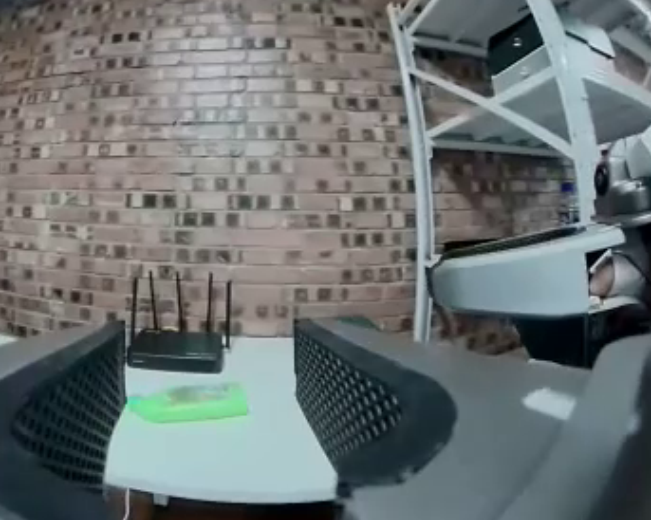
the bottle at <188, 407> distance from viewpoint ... 48.6 cm
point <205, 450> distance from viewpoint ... 43.1 cm
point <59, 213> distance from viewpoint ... 69.4 cm
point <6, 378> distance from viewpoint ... 3.4 cm
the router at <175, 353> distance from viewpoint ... 65.0 cm
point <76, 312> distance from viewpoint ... 76.2 cm
